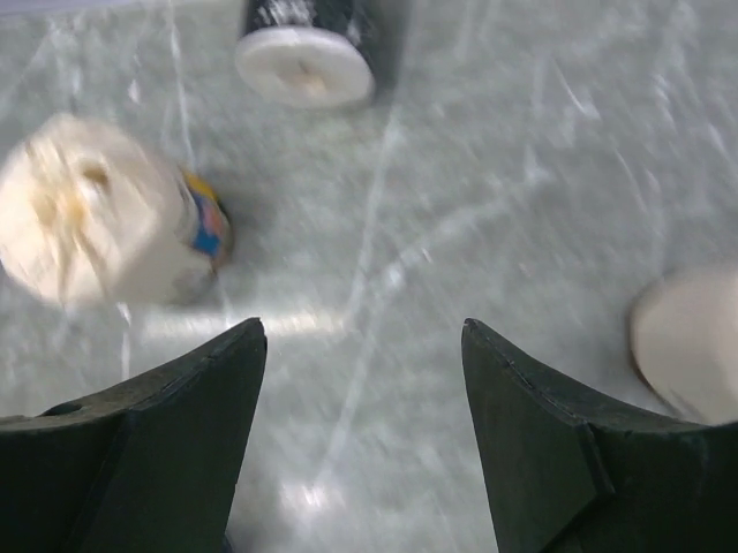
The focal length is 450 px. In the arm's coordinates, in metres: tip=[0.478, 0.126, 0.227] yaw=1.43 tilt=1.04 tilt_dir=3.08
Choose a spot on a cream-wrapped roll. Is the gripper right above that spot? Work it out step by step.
Cream-wrapped roll: pixel (106, 224)
Spot straight below the gripper: (410, 340)
Offset right in the picture ≈ -0.167 m
Offset up in the picture ≈ 0.063 m
Picture right, in the arm's axes = (cos(yaw), sin(yaw)) = (cos(1.43), sin(1.43)) = (0.140, 0.990)
Picture up, in the arm's axes = (-sin(yaw), cos(yaw)) = (-0.990, 0.140)
Move = offset right × picture right + offset up × picture up = -0.167 × (0.140, 0.990) + 0.063 × (-0.990, 0.140) = (-0.086, -0.157) m
Goal = tip + move = (0.478, 0.126) + (-0.086, -0.157) = (0.392, -0.031) m
Length of the move = √((-0.086)² + (-0.157)²) = 0.179 m
Lined up (within 0.02 m)? 0.179 ≥ 0.02, so no
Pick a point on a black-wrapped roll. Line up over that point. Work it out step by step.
Black-wrapped roll: pixel (301, 52)
Spot straight below the gripper: (410, 340)
Offset right in the picture ≈ -0.067 m
Offset up in the picture ≈ 0.194 m
Picture right, in the arm's axes = (cos(yaw), sin(yaw)) = (cos(1.43), sin(1.43)) = (0.140, 0.990)
Picture up, in the arm's axes = (-sin(yaw), cos(yaw)) = (-0.990, 0.140)
Move = offset right × picture right + offset up × picture up = -0.067 × (0.140, 0.990) + 0.194 × (-0.990, 0.140) = (-0.201, -0.039) m
Goal = tip + move = (0.478, 0.126) + (-0.201, -0.039) = (0.277, 0.087) m
Length of the move = √((-0.201)² + (-0.039)²) = 0.205 m
Lined up before the move (within 0.02 m)? 0.205 ≥ 0.02, so no
